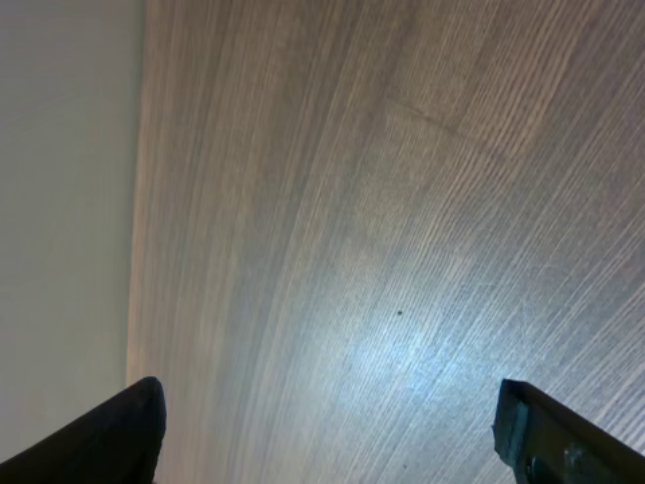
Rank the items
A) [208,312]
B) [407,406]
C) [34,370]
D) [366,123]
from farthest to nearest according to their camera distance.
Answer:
[34,370] → [208,312] → [407,406] → [366,123]

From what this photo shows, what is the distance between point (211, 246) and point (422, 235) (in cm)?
24.2

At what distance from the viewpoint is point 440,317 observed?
330 mm

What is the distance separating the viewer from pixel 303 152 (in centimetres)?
36.6

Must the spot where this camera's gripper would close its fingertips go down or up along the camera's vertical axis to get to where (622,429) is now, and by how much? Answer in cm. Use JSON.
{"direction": "down", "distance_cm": 8.6}

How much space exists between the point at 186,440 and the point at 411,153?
1.710ft

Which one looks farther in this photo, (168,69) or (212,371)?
(212,371)

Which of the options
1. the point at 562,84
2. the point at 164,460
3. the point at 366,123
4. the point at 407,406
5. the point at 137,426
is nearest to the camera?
the point at 137,426

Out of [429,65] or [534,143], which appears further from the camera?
[429,65]

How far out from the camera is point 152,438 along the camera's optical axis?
89mm

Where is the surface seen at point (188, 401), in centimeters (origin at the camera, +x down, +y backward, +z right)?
(21.0, -58.0, -17.6)

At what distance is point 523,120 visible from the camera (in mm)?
261

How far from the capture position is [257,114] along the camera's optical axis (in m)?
0.384

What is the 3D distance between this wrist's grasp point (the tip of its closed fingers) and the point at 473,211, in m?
0.230

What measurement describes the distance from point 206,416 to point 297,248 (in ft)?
0.989

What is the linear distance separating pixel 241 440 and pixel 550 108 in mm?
485

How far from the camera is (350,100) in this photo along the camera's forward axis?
32.7 centimetres

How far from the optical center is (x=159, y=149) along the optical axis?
47.8 cm

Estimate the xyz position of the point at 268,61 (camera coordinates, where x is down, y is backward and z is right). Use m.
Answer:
(-0.150, -0.363, -0.045)

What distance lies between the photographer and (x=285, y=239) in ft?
1.321

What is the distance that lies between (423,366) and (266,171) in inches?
8.47

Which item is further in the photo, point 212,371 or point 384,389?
point 212,371

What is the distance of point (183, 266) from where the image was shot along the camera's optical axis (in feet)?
1.665

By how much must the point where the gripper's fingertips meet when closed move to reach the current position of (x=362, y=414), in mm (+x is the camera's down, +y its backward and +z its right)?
(126, -308, 34)

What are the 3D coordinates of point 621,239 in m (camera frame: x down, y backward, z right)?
(-0.001, -0.246, 0.175)

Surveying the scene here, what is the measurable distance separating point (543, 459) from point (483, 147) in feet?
0.772

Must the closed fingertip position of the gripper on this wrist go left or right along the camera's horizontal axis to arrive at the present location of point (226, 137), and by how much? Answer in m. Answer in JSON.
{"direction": "left", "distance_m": 0.093}
